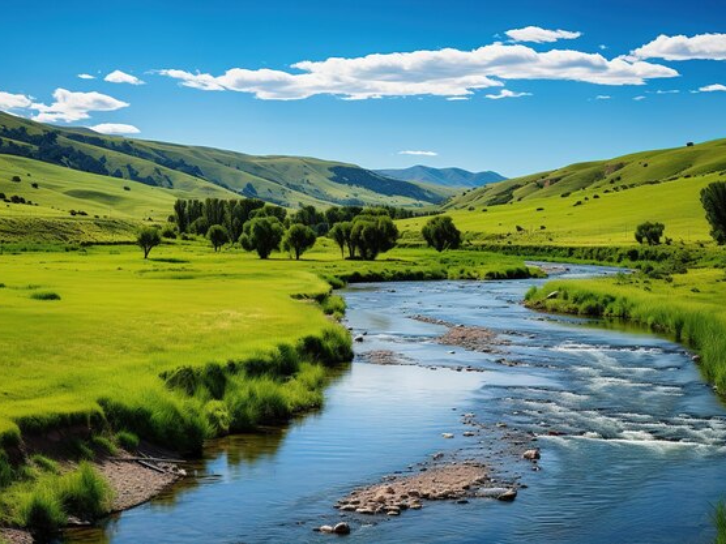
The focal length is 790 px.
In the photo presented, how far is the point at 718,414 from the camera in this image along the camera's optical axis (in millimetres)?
34199

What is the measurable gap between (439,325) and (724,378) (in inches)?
1236

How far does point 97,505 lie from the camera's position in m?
22.3

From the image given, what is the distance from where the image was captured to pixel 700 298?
66.6 metres

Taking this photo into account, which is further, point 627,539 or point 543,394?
point 543,394

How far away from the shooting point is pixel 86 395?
27126mm

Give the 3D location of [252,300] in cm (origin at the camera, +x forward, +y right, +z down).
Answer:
(6605, -916, 239)

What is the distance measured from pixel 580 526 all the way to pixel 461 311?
5739 centimetres

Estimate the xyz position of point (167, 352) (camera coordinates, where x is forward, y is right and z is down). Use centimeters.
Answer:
(3676, -901, 374)

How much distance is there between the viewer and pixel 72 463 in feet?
78.0

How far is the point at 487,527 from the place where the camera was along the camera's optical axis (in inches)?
865

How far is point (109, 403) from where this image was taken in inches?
1071

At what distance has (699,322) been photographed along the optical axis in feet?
178

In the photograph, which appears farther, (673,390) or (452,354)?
(452,354)

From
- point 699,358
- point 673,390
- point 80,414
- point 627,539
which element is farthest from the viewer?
point 699,358

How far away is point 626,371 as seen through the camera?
45.3 m

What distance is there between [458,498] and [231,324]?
27.1 metres

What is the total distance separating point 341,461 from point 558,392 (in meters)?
15.9

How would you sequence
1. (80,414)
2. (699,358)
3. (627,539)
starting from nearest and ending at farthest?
(627,539) < (80,414) < (699,358)

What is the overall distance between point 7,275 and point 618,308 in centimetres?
5949

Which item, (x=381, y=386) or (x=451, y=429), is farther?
(x=381, y=386)

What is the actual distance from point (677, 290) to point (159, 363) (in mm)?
56559

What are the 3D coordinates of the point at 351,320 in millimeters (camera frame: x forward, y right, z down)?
(69453, -968, 4230)
